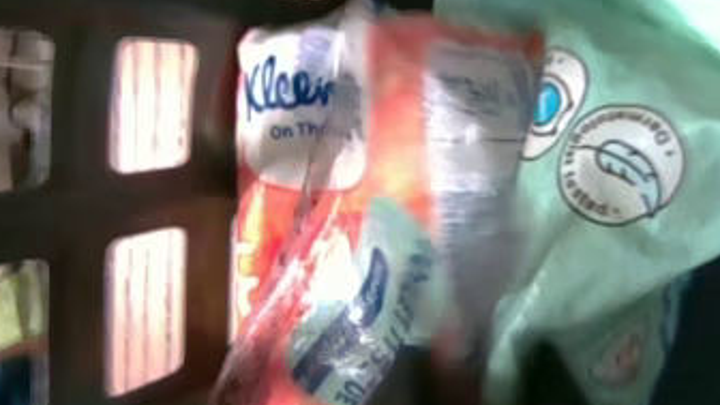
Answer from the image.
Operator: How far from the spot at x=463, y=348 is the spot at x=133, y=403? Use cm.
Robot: About 5.7 centimeters apart.
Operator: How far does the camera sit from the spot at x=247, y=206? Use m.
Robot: Looks like 0.109 meters.
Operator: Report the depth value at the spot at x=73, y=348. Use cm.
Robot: The depth is 10.7 centimeters.
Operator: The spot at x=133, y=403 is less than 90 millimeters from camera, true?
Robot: no
